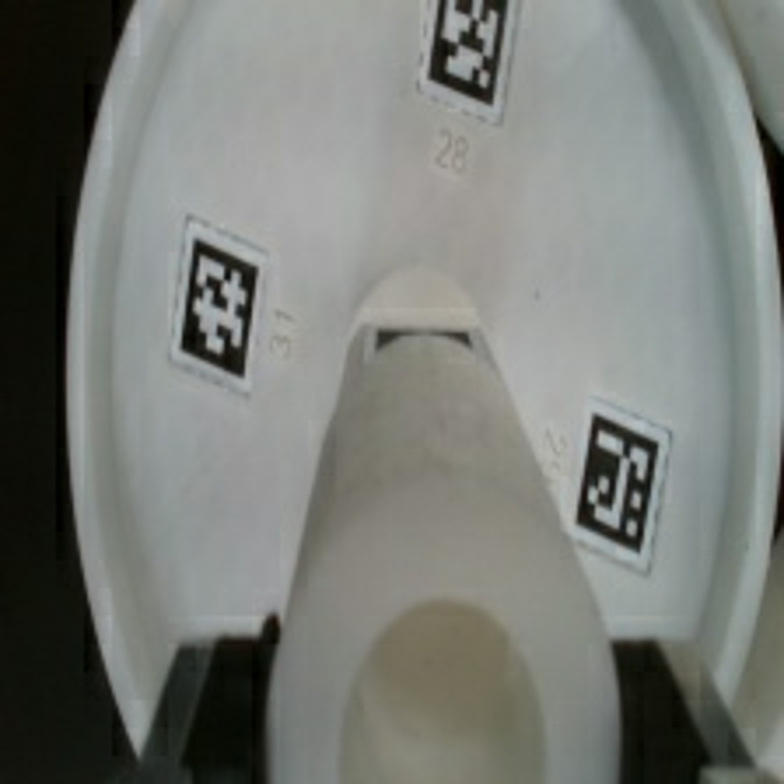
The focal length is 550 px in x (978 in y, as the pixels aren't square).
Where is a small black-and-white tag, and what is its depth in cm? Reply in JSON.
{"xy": [624, 456], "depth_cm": 16.4}
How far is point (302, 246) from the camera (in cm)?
16.7
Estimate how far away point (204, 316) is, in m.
0.169
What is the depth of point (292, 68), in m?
0.165
